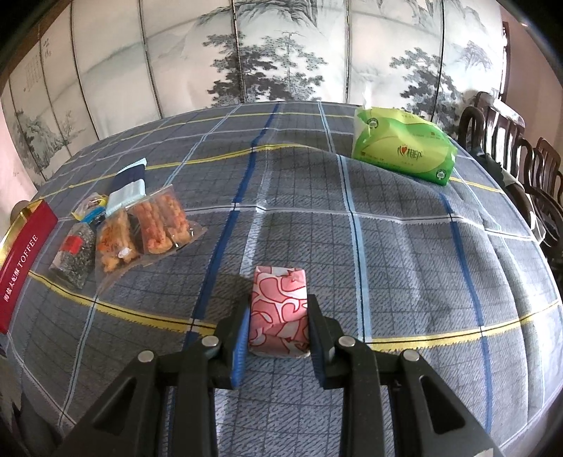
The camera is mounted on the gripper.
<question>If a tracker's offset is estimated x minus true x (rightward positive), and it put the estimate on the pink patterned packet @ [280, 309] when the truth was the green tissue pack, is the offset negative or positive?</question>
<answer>Negative.</answer>
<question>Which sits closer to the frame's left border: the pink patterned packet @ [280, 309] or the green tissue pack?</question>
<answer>The pink patterned packet.</answer>
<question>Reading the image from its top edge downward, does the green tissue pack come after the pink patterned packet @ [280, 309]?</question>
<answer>No.</answer>
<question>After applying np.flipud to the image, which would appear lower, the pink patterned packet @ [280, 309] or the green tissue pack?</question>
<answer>The green tissue pack.</answer>
